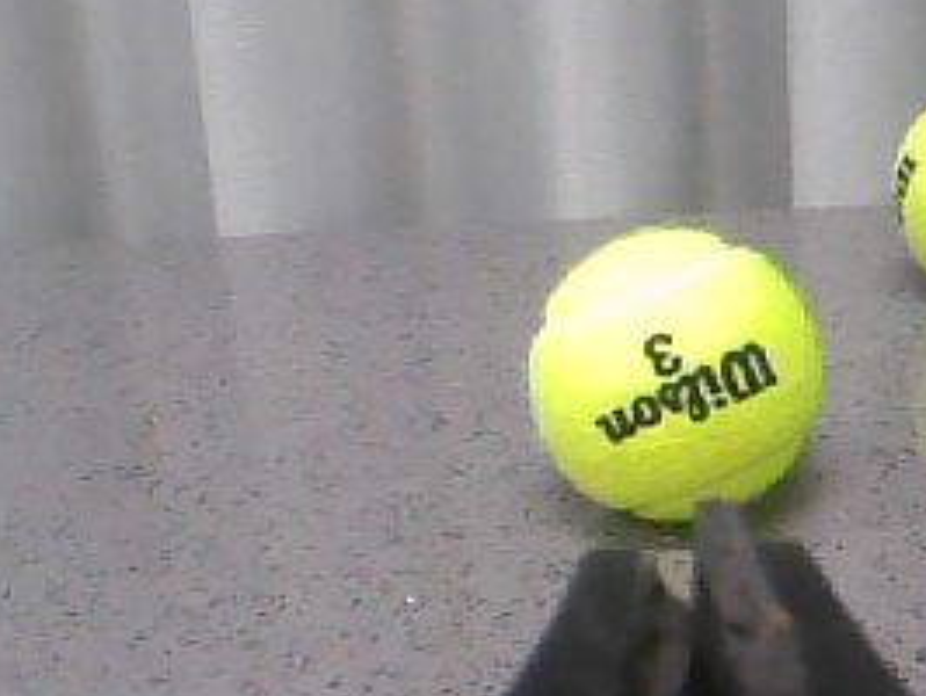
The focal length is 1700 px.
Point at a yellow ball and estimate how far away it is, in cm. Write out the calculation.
Pixel: (677, 346)
Edges: (541, 329), (811, 420)
Span in pixels = √((811 − 541)² + (420 − 329)²) = 285 px
Actual span ≈ 6.5 cm
Depth = focal length × actual span ÷ span in pixels = 1700 × 6.5 ÷ 285 = 38.8 cm
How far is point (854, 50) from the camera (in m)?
0.66
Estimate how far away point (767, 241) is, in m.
0.64
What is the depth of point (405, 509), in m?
0.42
